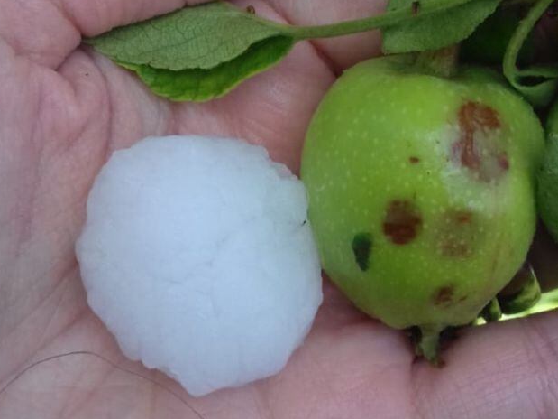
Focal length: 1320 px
**Question:** Say the depth of the green leaf at pixel (196, 51). Tell me briefly.
**Answer:** The depth of the green leaf at pixel (196, 51) is 224 millimeters.

**Question:** Say the depth of the surface at (233, 233). Tell me briefly.
**Answer:** The depth of the surface at (233, 233) is 214 millimeters.

**Question:** Say the depth of the damaged green apple at pixel (421, 192). Tell me briefly.
**Answer:** The depth of the damaged green apple at pixel (421, 192) is 203 millimeters.

**Question:** Say the depth of the round ice ball at pixel (200, 259). Tell me briefly.
**Answer:** The depth of the round ice ball at pixel (200, 259) is 211 millimeters.

**Question:** Say the depth of the surface at (135, 263). Tell me briefly.
**Answer:** The depth of the surface at (135, 263) is 212 millimeters.

